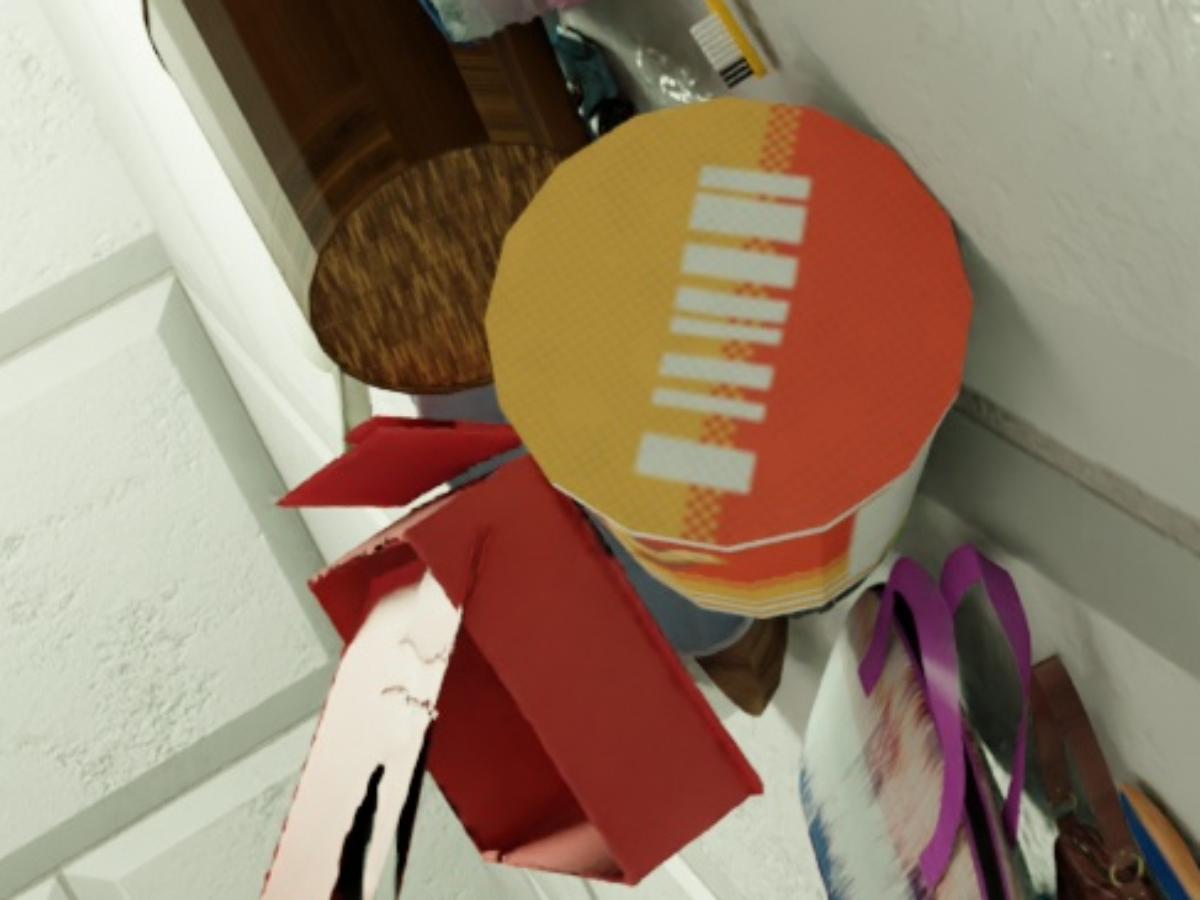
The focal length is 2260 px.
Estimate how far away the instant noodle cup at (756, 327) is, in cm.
63.5
